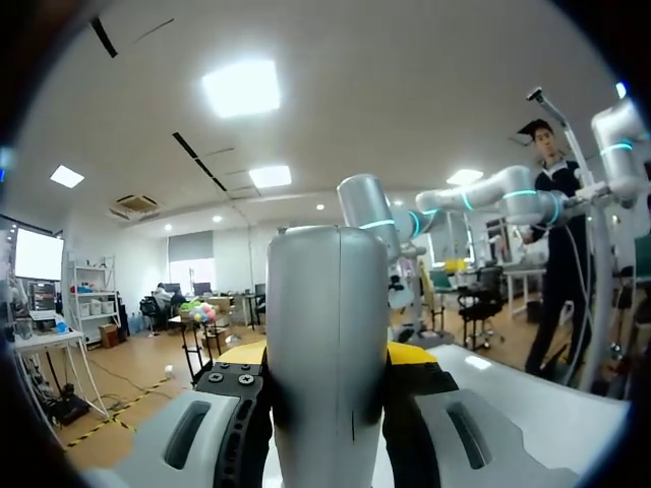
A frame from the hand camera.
Estimate how far from the lens the point at (244, 130) is. Report lengths in feet. -> 6.2 ft.
Which sits in front relative to the camera, the point at (193, 192) or the point at (485, 139)? -> The point at (485, 139).
Camera-to-point at (372, 142) range in feet? -> 8.2 ft.
What's the distance to the point at (274, 202) from the camera position in feet? -> 13.3 ft.
